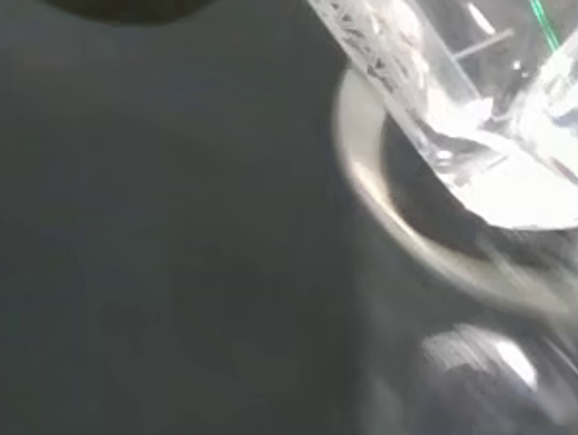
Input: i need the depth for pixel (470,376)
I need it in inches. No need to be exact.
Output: Maybe 12 in.
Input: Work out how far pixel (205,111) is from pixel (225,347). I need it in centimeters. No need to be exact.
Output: Around 8 cm.
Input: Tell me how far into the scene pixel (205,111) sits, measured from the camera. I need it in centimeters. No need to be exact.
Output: Approximately 36 cm.
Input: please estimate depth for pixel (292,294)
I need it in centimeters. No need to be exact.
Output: Around 31 cm.
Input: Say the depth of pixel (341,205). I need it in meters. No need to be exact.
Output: 0.33 m, roughly.
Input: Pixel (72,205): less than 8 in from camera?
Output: no
